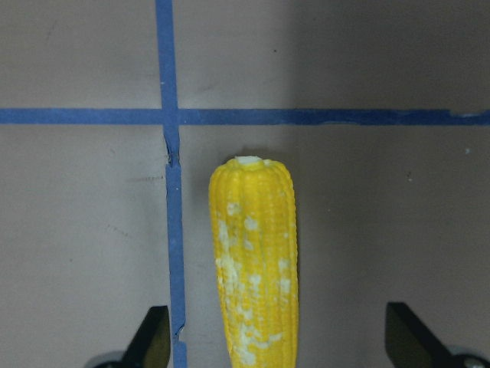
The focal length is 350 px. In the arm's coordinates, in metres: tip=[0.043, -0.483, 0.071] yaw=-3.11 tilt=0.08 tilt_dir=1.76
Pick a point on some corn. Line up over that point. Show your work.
Corn: pixel (253, 210)
Going straight down, the gripper lands at: (269, 279)
Error right in the image: about -0.009 m
Error up in the image: about 0.039 m
Image right, in the arm's axes = (cos(yaw), sin(yaw)) = (cos(-3.11), sin(-3.11)) = (-1.000, -0.032)
Image up, in the arm's axes = (-sin(yaw), cos(yaw)) = (0.032, -1.000)
Move = error right * image right + error up * image up = -0.009 * (-1.000, -0.032) + 0.039 * (0.032, -1.000) = (0.010, -0.039) m
Target = tip + move = (0.043, -0.483) + (0.010, -0.039) = (0.053, -0.522) m
Distance to move = sqrt(0.010^2 + (-0.039)^2) = 0.040 m
Already lined up (within 0.02 m)? 0.040 >= 0.02, so no
